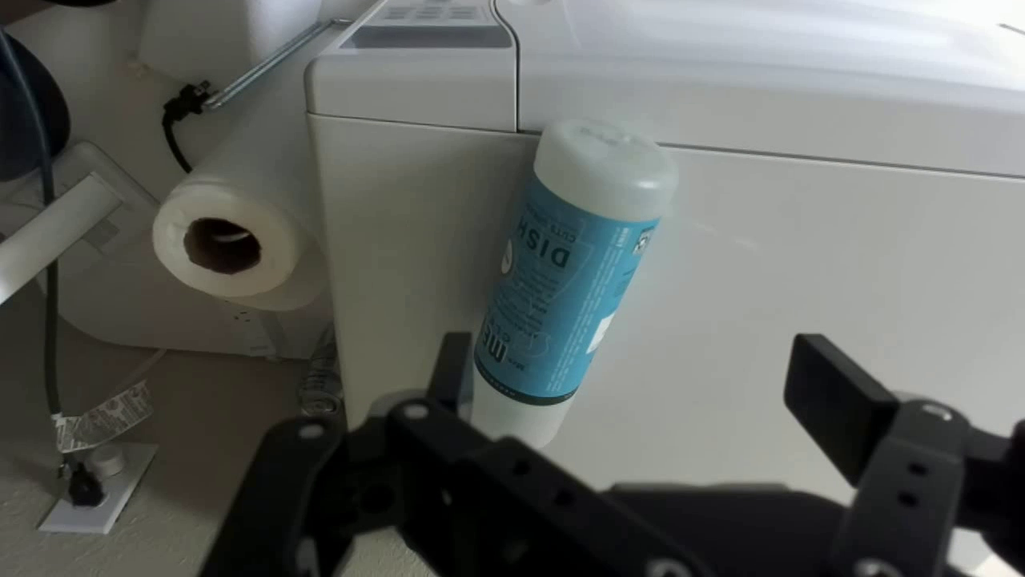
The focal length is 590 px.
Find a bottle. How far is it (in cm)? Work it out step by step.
Position in the image: (571, 289)
Edges: (501, 261), (621, 301)
Span in the image = √((621 - 501)² + (301 - 261)²) = 126 px
True span ≈ 5.9 cm
Distance = focal length · true span / span in the image = 590 · 5.9 / 126 = 27.6 cm
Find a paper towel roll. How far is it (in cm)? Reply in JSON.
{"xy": [233, 241], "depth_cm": 36.5}
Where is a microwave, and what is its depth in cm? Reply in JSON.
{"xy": [801, 264], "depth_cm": 31.4}
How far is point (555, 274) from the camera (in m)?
0.258
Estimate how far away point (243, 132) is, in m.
0.373
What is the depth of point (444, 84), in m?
0.265
